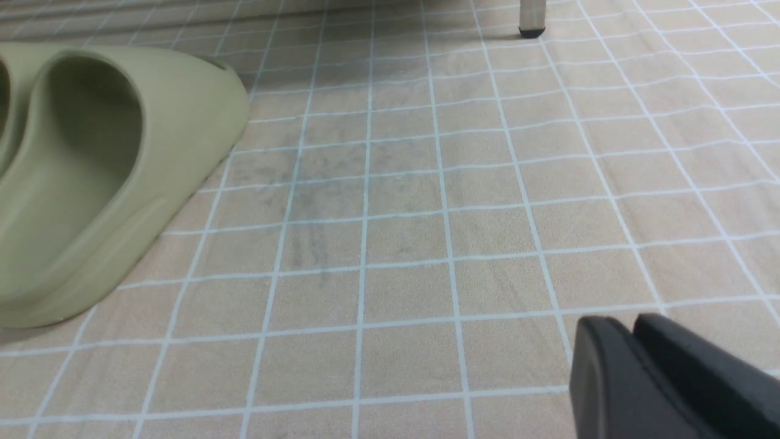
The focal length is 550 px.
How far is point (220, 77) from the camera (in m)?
0.411
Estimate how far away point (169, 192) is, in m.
0.348
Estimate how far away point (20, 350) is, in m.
0.295
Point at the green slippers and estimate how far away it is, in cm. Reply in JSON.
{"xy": [91, 171], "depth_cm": 37.1}
